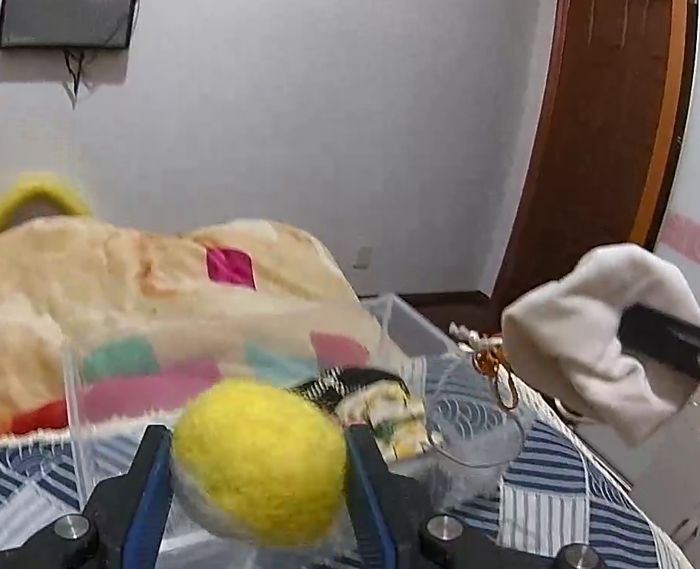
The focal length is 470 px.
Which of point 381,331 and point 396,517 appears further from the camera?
point 381,331

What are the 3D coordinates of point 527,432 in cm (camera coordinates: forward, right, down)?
(27.0, 11.4, 8.8)

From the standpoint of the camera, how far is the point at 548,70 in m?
2.12

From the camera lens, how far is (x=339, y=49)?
1580 mm

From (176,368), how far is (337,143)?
155.2 cm

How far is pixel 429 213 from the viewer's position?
215.4 cm

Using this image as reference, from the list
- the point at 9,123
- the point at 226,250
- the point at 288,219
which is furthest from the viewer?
the point at 288,219

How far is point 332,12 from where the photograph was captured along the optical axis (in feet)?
4.93

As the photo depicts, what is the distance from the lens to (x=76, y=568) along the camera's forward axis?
59mm

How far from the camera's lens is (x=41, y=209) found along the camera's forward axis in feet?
4.00

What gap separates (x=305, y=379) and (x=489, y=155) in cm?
212.0

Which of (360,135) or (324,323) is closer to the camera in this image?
(324,323)

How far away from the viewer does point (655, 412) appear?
0.468 ft

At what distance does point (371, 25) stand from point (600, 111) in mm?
1141

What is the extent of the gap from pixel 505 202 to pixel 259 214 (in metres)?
1.39

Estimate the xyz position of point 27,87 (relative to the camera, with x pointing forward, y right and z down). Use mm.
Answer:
(1061, -912, -615)

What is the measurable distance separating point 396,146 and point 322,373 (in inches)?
65.86

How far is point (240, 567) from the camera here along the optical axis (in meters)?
0.19

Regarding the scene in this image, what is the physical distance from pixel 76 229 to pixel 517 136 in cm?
219.6

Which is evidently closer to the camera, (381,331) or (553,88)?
(381,331)

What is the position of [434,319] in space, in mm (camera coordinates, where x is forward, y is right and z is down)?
(2282, 417, 164)

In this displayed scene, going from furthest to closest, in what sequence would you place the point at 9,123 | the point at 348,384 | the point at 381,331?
the point at 9,123
the point at 381,331
the point at 348,384

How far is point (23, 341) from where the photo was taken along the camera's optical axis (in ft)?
1.61
